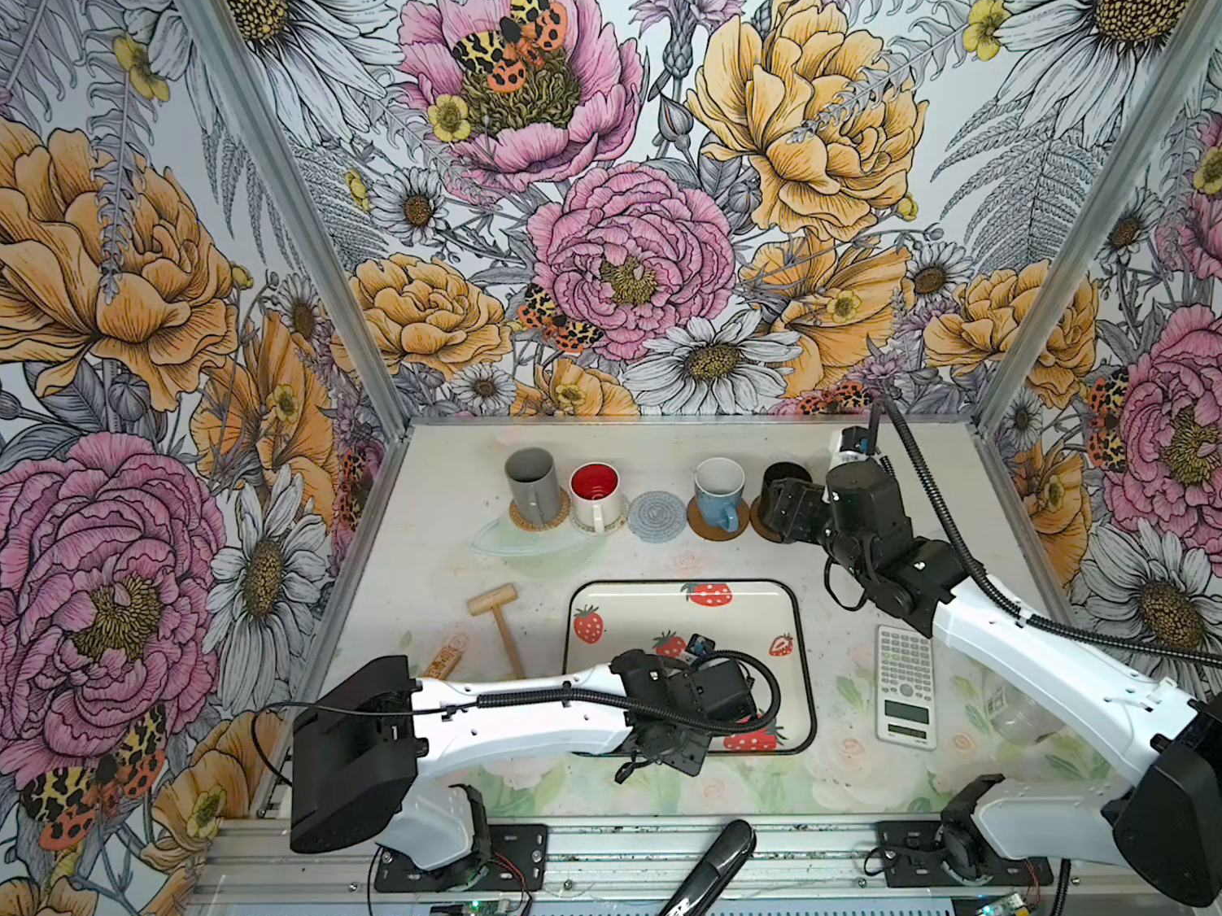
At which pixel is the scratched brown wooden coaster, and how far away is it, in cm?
(755, 510), 108.9 cm
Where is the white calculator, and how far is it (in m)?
(906, 702), 0.865 m
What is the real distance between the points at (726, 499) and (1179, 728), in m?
0.642
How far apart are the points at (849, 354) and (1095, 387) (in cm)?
39.6
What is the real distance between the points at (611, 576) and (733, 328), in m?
0.495
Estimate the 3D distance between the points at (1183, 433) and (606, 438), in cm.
90.4
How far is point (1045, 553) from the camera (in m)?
1.101
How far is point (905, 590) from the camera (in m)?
0.572
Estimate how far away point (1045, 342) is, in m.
1.105
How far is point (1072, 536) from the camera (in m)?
1.029
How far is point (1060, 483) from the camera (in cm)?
106.5
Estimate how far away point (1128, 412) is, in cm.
91.2
